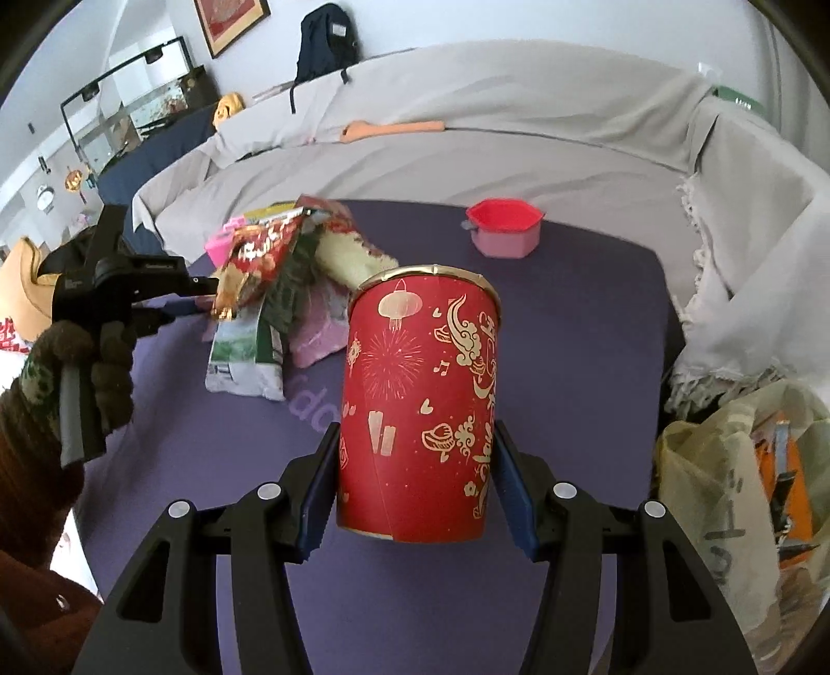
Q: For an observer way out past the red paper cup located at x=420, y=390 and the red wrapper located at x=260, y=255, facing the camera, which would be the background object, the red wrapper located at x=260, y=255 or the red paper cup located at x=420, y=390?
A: the red paper cup
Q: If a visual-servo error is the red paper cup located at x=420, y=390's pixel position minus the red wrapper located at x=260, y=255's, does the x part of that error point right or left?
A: right
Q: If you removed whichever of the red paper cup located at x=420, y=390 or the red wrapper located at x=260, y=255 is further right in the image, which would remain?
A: the red wrapper
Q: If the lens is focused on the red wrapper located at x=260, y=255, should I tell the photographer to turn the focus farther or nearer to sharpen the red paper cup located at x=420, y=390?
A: nearer
